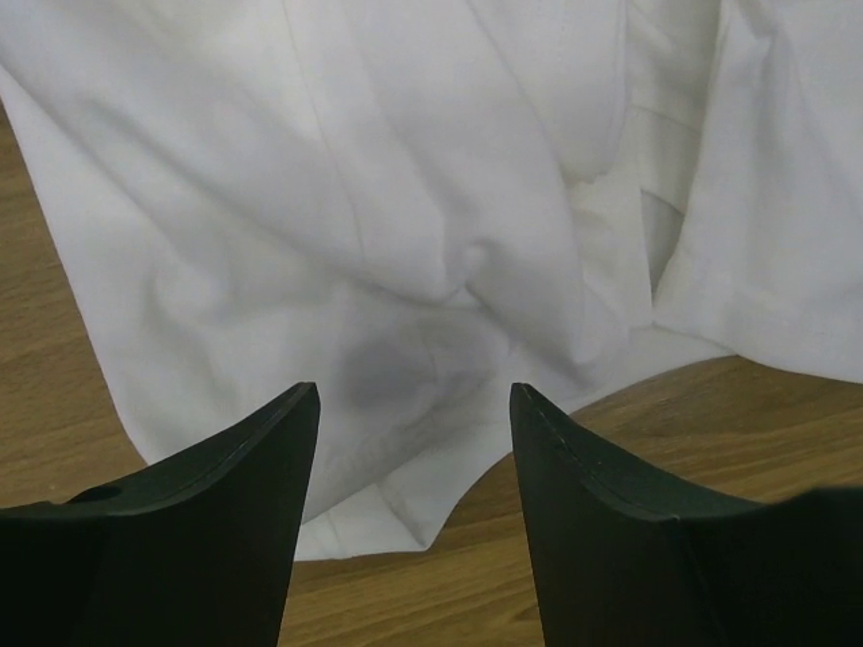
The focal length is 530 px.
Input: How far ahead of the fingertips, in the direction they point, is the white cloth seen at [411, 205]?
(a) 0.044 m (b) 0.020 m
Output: a
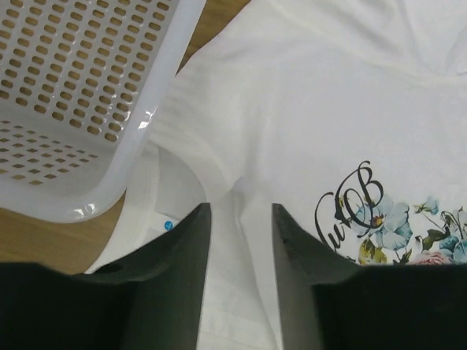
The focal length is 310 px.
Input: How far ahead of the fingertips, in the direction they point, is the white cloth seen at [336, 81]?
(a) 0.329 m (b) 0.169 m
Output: b
